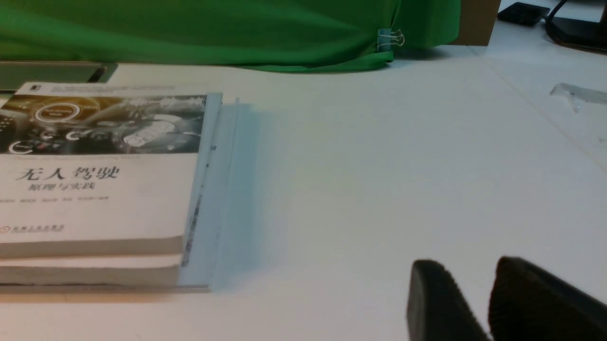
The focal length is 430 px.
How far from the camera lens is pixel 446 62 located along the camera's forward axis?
23.01 inches

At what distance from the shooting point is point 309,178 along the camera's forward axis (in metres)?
0.37

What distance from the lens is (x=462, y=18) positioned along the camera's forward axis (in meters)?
0.59

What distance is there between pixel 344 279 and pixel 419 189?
119 mm

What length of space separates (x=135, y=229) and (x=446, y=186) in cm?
24.3

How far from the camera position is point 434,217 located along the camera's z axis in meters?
0.33

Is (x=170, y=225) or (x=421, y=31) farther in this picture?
(x=421, y=31)

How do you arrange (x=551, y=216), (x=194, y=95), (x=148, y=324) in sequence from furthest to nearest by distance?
1. (x=194, y=95)
2. (x=551, y=216)
3. (x=148, y=324)

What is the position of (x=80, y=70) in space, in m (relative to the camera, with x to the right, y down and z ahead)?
(-0.291, -0.136, 0.544)

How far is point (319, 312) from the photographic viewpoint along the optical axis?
0.26 metres

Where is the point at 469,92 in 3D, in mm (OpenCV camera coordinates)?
(184, -101, 506)

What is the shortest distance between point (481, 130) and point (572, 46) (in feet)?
1.00

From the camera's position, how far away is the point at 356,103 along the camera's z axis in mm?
487

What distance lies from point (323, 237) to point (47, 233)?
0.18 meters

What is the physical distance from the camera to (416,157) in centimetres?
39.8

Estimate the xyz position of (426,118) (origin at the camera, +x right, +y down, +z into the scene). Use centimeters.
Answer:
(12.0, -6.3, 45.7)

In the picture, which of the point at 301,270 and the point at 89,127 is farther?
the point at 89,127

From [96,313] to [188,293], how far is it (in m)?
0.05

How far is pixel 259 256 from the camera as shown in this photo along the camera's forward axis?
0.982 ft

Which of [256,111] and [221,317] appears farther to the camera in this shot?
[256,111]

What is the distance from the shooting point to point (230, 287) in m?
0.28

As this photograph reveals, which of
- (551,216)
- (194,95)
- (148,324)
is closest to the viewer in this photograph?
(148,324)

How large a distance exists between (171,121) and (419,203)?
220mm
